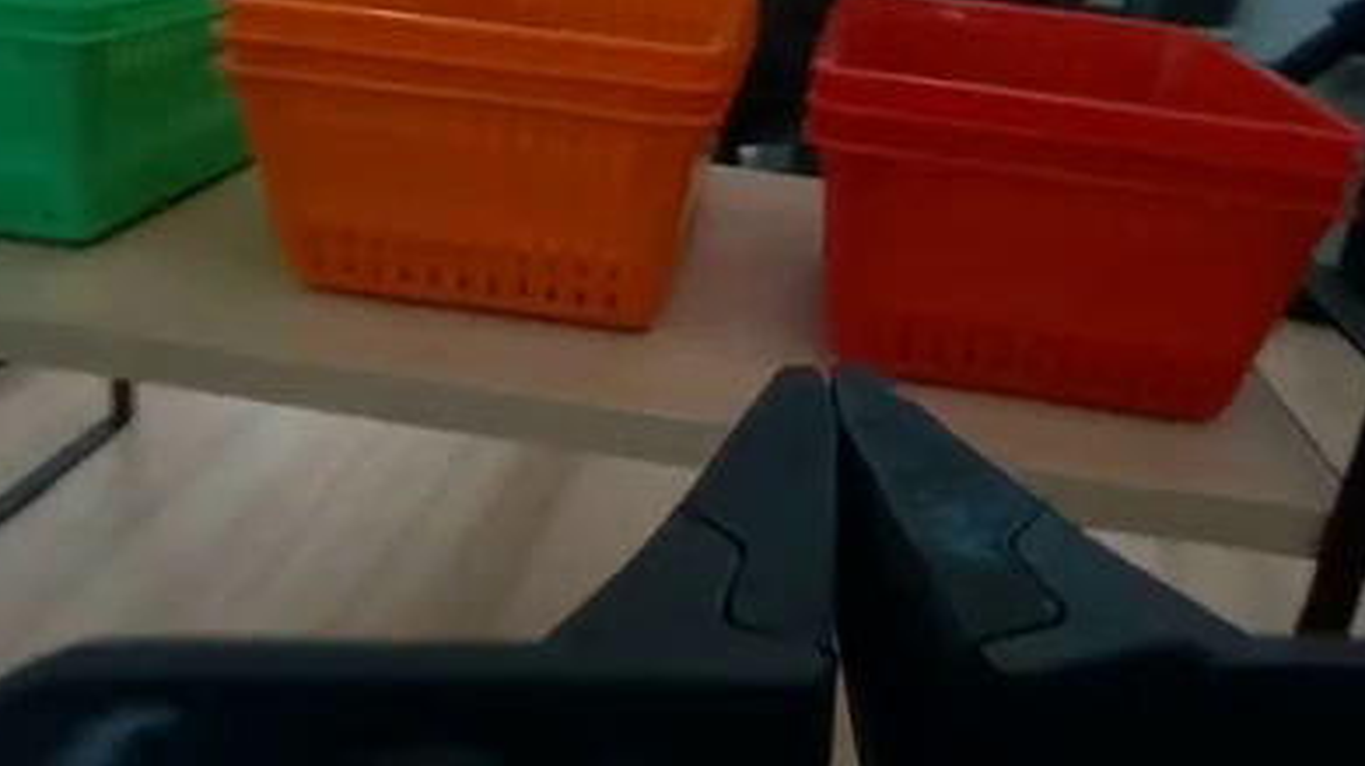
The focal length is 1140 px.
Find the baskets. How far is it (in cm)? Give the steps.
Pixel: (484, 120)
Opposite edges: (237, 97), (709, 156)
Size in pixels = √((709 − 237)² + (156 − 97)²) = 476 px
Real size ≈ 10.4 cm
Distance from the camera = focal length × real size / size in pixels = 1140 × 10.4 / 476 = 24.9 cm
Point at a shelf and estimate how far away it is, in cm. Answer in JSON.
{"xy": [134, 306], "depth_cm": 25.9}
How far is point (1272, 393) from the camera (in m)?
0.277
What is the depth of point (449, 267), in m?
0.265
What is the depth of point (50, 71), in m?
0.261
